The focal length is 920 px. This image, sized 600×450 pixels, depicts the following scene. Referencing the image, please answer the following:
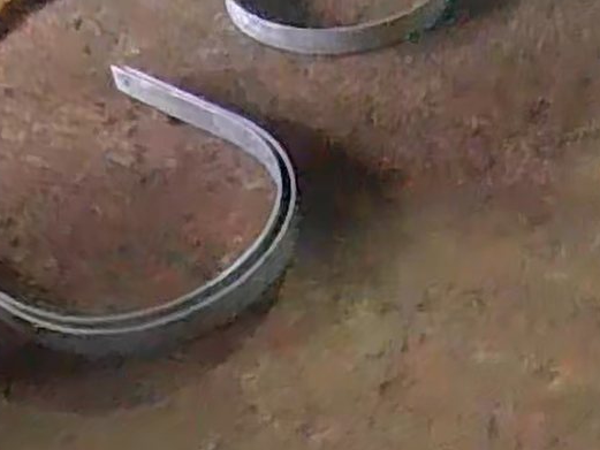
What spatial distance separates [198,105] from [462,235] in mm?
407

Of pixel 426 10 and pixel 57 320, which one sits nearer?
pixel 57 320

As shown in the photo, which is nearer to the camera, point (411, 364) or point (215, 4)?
point (411, 364)

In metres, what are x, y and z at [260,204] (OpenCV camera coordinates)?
(-0.048, -0.026, 1.149)

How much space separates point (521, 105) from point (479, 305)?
1.169 feet

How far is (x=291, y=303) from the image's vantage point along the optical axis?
105.9cm

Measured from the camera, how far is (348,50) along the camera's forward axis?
1380 mm

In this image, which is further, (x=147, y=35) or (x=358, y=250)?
(x=147, y=35)

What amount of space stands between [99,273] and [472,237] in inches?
17.56

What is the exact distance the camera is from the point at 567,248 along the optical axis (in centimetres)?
107.5

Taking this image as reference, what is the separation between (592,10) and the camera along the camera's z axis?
1.398 m

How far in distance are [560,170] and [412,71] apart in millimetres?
284

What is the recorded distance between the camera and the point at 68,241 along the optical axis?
45.39 inches

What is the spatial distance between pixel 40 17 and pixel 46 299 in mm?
619

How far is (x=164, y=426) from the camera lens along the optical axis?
0.961 meters

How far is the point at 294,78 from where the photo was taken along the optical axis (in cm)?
132.9

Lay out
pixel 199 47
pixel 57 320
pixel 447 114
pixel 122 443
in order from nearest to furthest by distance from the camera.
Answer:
pixel 122 443
pixel 57 320
pixel 447 114
pixel 199 47

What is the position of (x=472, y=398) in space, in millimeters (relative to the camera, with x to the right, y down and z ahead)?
(176, 176, 934)

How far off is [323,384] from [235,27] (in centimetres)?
67.5

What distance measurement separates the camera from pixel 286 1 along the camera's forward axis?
1473 mm

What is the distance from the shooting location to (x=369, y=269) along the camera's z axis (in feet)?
3.545

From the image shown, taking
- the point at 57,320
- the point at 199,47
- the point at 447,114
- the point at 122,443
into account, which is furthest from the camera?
the point at 199,47

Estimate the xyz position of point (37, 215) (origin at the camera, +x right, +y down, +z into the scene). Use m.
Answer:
(-0.334, -0.012, 1.198)
